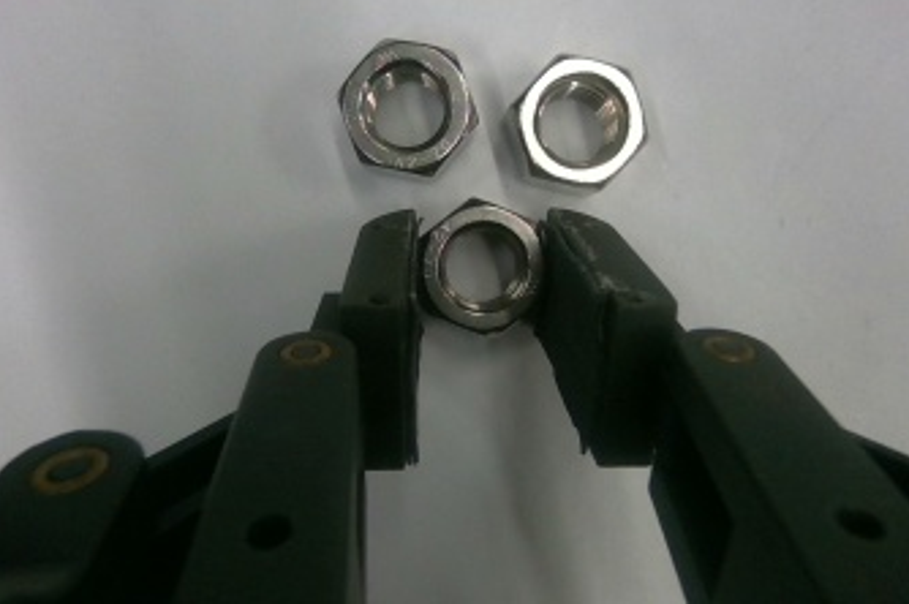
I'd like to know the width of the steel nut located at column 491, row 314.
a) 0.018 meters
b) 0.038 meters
a
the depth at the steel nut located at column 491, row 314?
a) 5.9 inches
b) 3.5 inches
b
